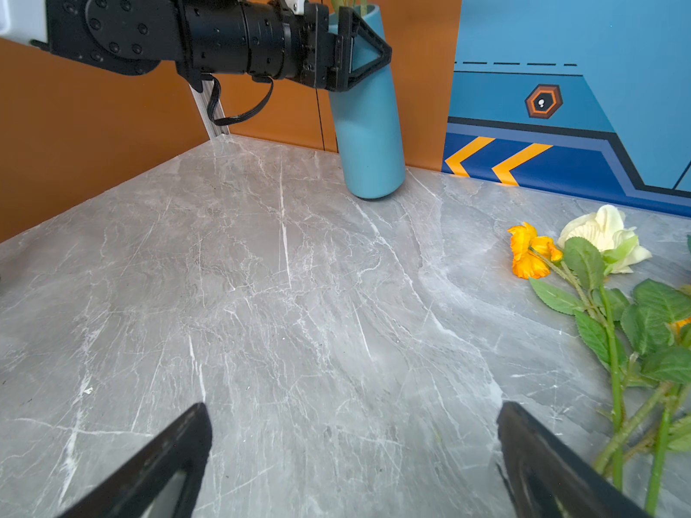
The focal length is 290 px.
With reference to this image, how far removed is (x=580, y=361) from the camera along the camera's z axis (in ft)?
0.832

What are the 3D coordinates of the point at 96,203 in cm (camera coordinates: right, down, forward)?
(-46.0, -9.6, 54.8)

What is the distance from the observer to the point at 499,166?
1.611ft

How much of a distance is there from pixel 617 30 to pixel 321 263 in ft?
1.470

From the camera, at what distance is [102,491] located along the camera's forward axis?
65 mm

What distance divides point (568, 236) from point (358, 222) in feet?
0.845

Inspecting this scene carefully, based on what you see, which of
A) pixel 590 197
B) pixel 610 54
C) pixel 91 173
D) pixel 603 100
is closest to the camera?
pixel 610 54

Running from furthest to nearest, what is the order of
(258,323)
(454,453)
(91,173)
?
(91,173) → (258,323) → (454,453)

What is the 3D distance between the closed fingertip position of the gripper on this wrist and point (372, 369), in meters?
0.180

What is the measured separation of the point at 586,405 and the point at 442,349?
0.375ft

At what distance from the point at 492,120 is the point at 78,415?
61.3cm

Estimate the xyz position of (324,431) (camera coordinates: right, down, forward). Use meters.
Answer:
(-0.017, 0.129, 0.236)

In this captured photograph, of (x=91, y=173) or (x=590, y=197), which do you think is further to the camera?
(x=91, y=173)

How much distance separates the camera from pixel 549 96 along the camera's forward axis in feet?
1.318

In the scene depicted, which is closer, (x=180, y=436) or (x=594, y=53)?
(x=180, y=436)

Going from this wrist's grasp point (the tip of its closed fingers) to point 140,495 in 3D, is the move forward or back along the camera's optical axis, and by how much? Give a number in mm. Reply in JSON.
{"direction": "back", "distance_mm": 28}

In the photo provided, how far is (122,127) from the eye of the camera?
0.636m

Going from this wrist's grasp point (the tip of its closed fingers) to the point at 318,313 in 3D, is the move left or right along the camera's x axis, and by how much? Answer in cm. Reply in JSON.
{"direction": "left", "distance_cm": 3.1}

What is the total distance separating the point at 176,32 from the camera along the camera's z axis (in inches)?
8.54

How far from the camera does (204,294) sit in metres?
0.357

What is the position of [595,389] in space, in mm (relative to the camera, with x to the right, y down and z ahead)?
(207, 100, 237)

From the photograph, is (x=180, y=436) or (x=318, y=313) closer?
(x=180, y=436)

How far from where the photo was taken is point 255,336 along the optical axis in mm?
307

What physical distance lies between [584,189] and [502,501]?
44.9 cm

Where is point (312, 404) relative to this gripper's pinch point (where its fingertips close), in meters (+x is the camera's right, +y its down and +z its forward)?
(-0.029, 0.068, 0.156)

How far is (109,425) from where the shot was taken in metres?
0.258

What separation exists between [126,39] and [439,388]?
341 mm
